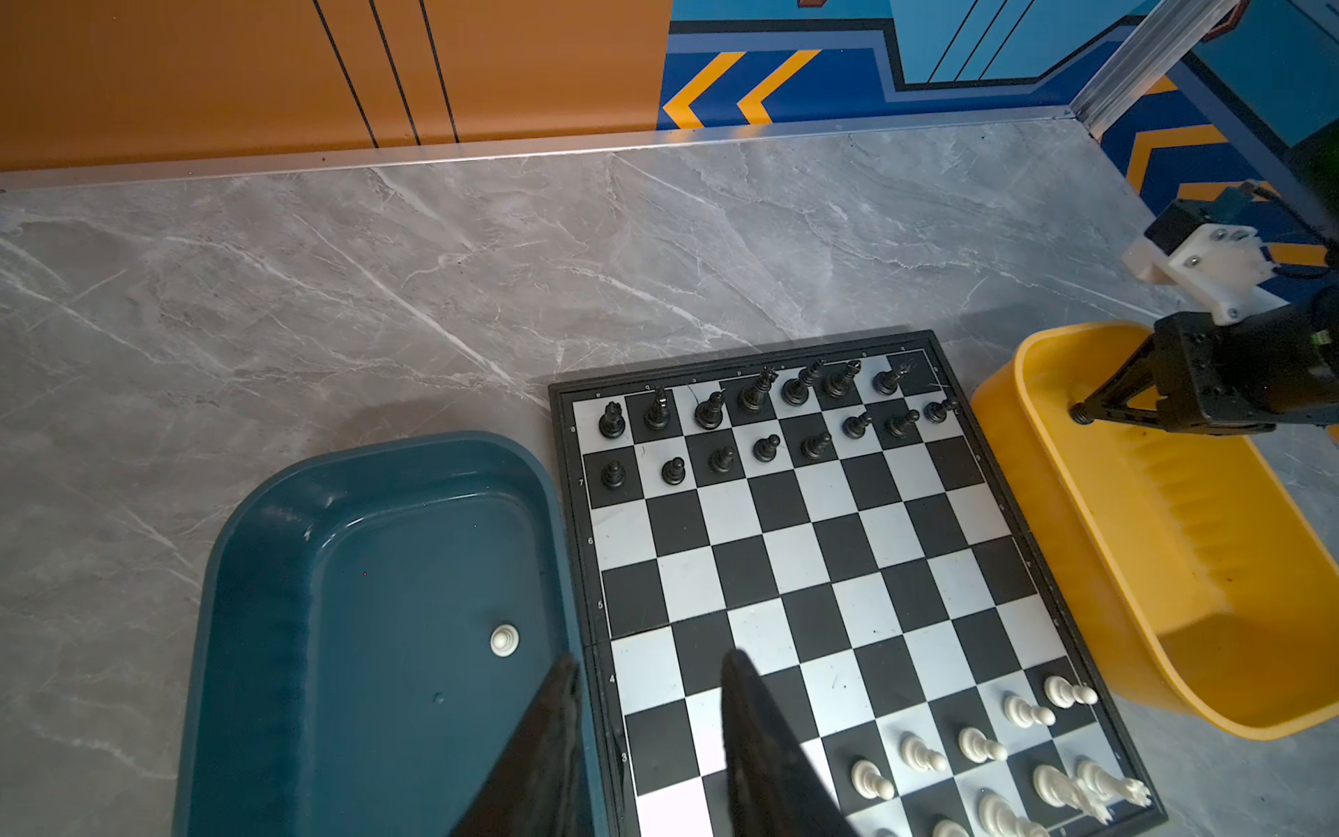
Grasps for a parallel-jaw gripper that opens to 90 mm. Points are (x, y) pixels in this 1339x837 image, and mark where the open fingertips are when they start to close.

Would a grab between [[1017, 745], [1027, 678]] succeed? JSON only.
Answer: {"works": true}

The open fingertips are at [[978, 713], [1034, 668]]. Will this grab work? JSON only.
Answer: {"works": false, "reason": "slips"}

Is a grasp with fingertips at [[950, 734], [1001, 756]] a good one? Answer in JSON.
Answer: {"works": true}

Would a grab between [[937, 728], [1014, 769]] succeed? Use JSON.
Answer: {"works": true}

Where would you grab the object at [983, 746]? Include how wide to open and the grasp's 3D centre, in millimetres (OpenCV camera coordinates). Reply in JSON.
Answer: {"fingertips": [[962, 725], [993, 767]], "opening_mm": 24, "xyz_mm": [187, 180, 269]}

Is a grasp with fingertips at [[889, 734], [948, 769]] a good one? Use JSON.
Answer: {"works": true}

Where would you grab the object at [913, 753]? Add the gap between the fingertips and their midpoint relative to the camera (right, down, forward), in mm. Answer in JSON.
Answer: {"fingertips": [[884, 733], [952, 772]], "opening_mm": 41, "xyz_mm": [150, 180, 264]}

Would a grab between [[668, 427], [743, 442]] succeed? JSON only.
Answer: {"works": false, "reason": "slips"}

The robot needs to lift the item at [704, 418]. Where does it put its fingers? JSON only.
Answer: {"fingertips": [[671, 405], [744, 420]]}

